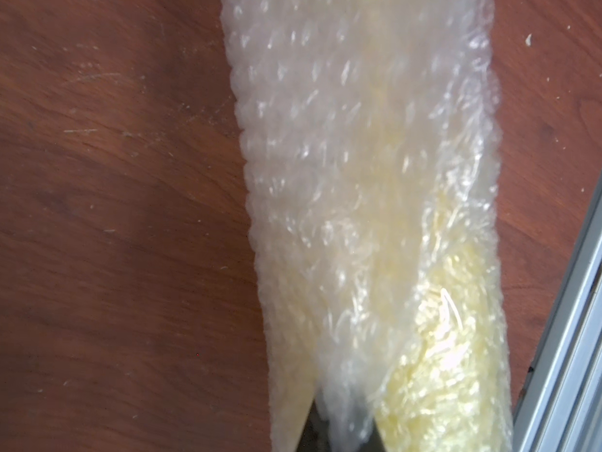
Taking 30 centimetres as the threshold, is the spot at pixel column 72, row 401 beyond it from the camera? No.
how far between the spot at pixel column 555, row 269 and the spot at pixel column 72, row 401
(in centimeters) ~27.6 centimetres.
Checking: how far is the spot at pixel column 542, row 350 from my camera right now in centimeters? ~22.1 centimetres.
Estimate depth: the spot at pixel column 591, row 280. (in centimeters) ~21.7 centimetres.
The spot at pixel column 555, row 269 and the spot at pixel column 27, row 317: which one is nearer to the camera? The spot at pixel column 27, row 317.
For this image, determine the depth of the spot at pixel column 127, row 434. (in centimeters) ~15.4 centimetres.
